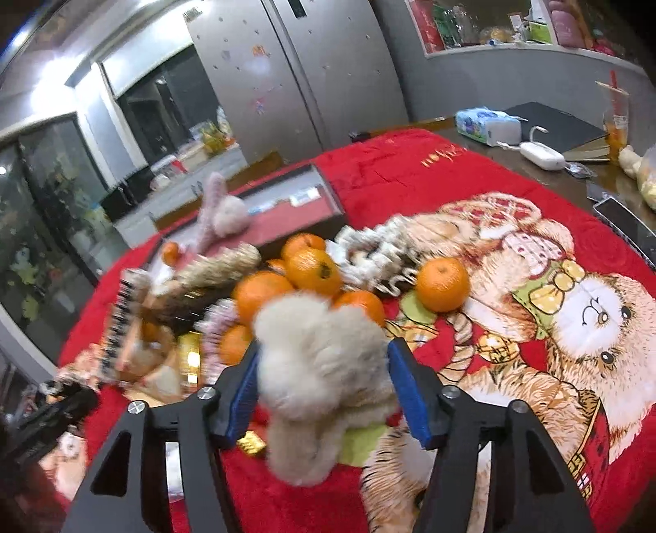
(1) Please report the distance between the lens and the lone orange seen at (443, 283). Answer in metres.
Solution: 0.145
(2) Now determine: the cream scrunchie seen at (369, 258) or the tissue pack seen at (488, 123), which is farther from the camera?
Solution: tissue pack
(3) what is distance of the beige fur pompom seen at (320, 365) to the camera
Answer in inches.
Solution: 3.4
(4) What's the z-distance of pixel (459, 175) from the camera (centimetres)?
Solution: 28.1
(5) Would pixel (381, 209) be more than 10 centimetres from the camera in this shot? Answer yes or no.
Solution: Yes.
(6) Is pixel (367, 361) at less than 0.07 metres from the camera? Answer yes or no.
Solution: No.
